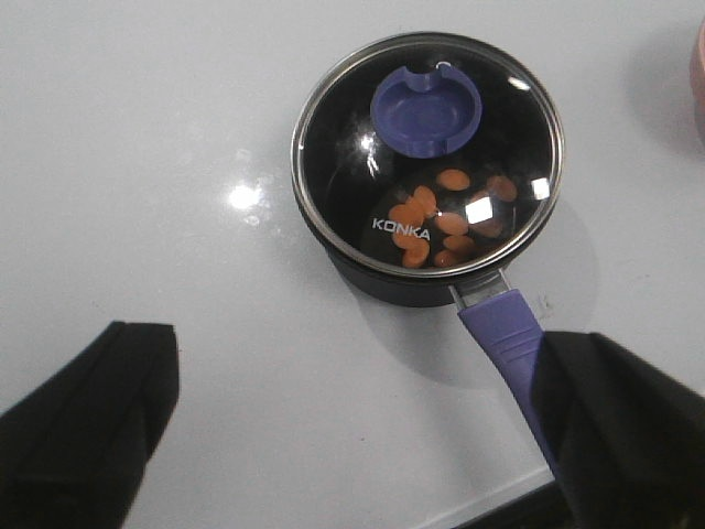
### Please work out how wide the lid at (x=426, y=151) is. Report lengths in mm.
roughly 171 millimetres

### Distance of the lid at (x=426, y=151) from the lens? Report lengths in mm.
roughly 296 millimetres

